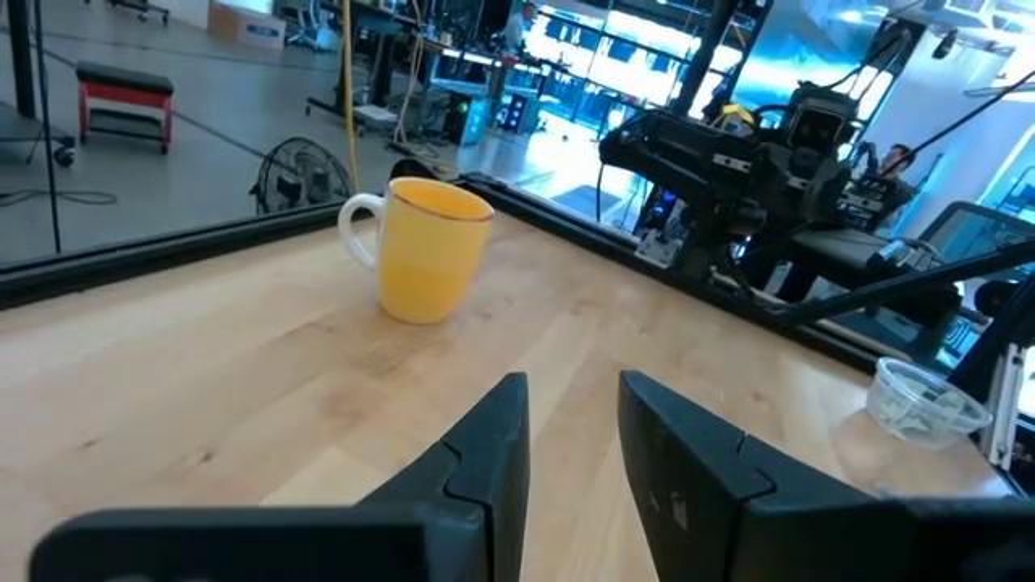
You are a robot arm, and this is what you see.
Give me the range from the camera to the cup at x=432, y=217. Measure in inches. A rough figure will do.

It's roughly 15in from the lens.

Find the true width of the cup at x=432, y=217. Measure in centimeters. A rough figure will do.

Something like 12cm.

